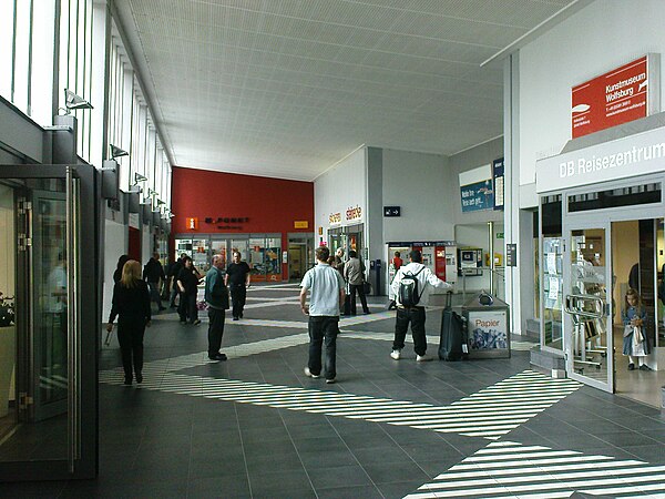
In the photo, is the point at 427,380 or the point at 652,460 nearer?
the point at 652,460

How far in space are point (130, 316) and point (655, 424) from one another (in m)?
5.15

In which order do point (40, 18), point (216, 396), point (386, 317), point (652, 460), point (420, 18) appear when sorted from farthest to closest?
point (386, 317) → point (420, 18) → point (40, 18) → point (216, 396) → point (652, 460)

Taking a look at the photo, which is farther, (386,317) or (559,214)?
(386,317)

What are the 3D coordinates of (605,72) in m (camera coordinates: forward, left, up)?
(7.89, -3.43, 2.22)

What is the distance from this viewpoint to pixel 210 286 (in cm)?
809

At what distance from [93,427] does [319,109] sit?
41.6 ft

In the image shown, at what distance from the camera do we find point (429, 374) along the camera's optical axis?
24.1ft

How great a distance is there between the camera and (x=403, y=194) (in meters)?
20.0

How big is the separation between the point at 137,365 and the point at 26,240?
2904 mm

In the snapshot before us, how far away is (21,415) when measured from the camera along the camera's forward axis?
452 cm

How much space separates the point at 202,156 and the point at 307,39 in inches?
664

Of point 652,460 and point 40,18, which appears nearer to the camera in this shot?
point 652,460

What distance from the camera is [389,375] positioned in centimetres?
729

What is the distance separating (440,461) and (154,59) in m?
12.0

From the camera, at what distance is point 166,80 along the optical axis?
50.8ft

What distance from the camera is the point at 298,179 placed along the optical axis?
102ft

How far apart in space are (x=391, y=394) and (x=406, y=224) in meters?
14.0

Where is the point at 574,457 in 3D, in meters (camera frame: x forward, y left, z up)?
(4.34, -1.67, -1.43)

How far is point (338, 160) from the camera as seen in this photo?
77.9 feet

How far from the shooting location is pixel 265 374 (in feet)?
24.5

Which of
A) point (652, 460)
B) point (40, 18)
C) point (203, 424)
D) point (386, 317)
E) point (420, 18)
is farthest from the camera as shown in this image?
point (386, 317)

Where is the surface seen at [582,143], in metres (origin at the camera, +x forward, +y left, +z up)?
(7.38, -2.93, 1.24)
